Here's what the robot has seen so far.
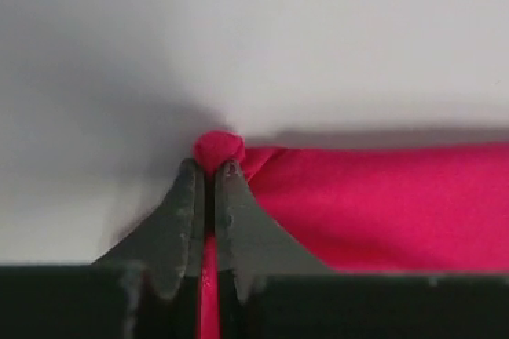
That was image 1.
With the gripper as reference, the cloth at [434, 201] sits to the right.
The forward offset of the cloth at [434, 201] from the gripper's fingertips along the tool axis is 0.7 cm.
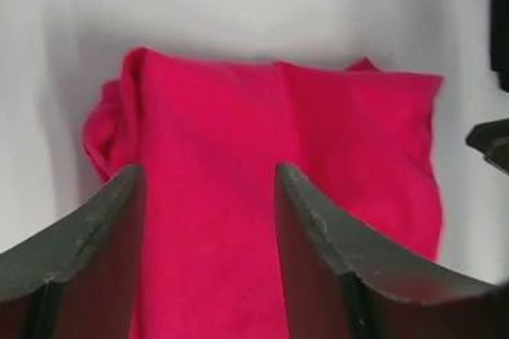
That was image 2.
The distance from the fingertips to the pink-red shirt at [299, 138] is 14.1 cm.
